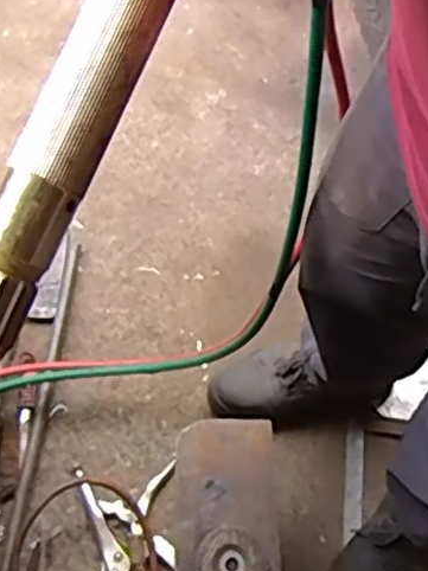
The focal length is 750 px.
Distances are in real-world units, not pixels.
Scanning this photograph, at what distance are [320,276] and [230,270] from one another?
1.887ft

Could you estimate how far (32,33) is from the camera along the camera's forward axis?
1.68 metres

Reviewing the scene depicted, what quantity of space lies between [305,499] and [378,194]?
2.266 ft

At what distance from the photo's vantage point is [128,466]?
1.22 metres

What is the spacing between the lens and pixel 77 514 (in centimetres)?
119.6

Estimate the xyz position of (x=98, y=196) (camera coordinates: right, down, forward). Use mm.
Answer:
(-227, -180, 1465)

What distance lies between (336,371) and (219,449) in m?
0.18

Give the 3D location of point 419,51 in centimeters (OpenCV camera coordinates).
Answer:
(10.0, -11.5, 36.0)

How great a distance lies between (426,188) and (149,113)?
3.717ft

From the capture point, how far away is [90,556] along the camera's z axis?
118.4 centimetres

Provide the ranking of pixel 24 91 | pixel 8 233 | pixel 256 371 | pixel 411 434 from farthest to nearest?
pixel 24 91, pixel 256 371, pixel 411 434, pixel 8 233

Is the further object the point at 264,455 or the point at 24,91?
the point at 24,91

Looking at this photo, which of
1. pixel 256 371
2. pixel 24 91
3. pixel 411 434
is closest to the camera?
pixel 411 434

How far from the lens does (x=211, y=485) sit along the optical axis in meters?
0.97

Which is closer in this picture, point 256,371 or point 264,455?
point 264,455

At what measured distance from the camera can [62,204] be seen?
0.801ft

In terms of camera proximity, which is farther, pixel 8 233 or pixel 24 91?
pixel 24 91

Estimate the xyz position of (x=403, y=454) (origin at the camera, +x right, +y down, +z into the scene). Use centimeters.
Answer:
(23.1, 20.2, 96.2)

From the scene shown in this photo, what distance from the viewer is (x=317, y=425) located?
1.25 meters

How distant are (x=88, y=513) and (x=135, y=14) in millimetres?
1064

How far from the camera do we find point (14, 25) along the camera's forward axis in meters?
1.69

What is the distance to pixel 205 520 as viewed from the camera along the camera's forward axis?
37.21 inches

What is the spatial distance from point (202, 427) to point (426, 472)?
10.98 inches
